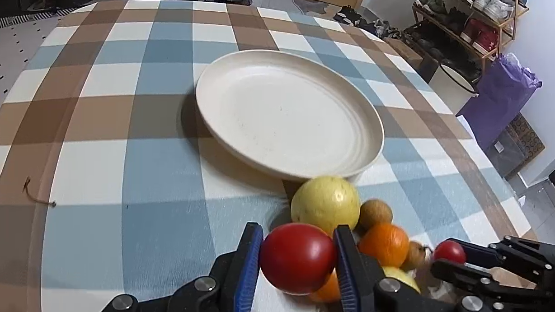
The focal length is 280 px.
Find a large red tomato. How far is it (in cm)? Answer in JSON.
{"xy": [298, 258], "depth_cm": 10.3}
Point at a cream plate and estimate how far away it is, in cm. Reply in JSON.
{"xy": [289, 111], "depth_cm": 29.5}
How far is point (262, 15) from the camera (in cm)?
47.9
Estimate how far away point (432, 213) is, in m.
0.270
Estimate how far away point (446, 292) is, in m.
0.207
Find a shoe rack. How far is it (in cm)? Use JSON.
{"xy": [472, 3], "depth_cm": 112.8}
